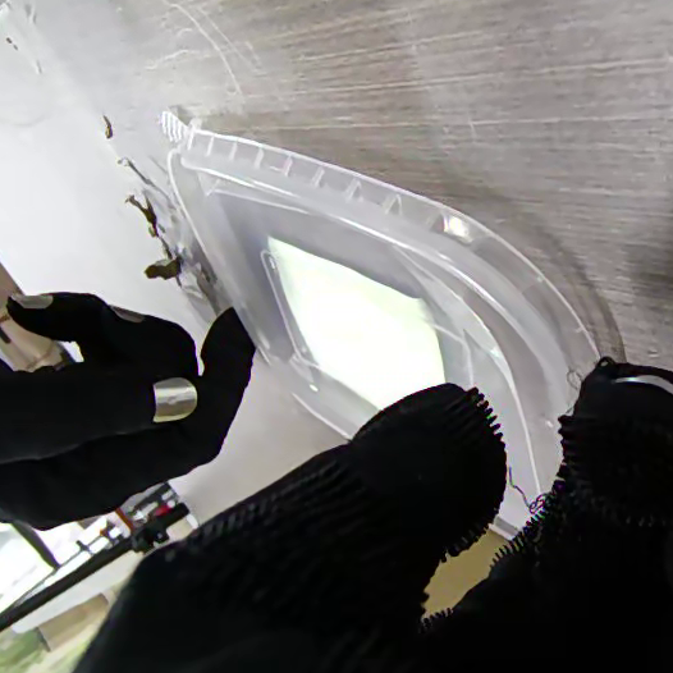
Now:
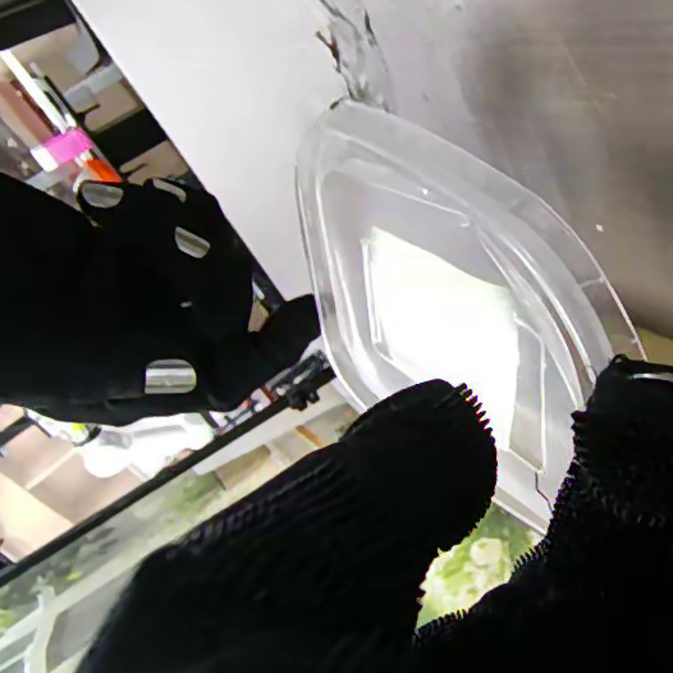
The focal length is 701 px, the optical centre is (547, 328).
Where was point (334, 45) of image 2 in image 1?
[149, 210]
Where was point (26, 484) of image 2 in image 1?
out of view
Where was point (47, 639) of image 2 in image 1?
out of view
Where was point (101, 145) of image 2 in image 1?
out of view
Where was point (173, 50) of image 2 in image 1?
out of view
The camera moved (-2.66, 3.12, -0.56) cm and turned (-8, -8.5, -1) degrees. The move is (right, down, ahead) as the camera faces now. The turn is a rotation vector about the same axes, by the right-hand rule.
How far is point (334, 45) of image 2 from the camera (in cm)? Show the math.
In image 1: (149, 210)
Lens distortion: small
Corrected for the turn = (149, 210) rotated by (8, 8.5, 1) degrees = (269, 112)
Parallax in y = 112 - 45 = 67 px
Pixels from centre = 112 - 328 = -216 px
Depth = (focal length * move down - pixels from centre * move ahead) / parallax = (701 * 3.12 - (-216) * (-0.56)) / 67 = (2187.12 - 120.96) / 67 = 2066.16 / 67 = 30.8 cm
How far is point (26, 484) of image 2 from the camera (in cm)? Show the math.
In image 1: out of view, so can't triangulate
Depth by eye ≈ 306.0 cm
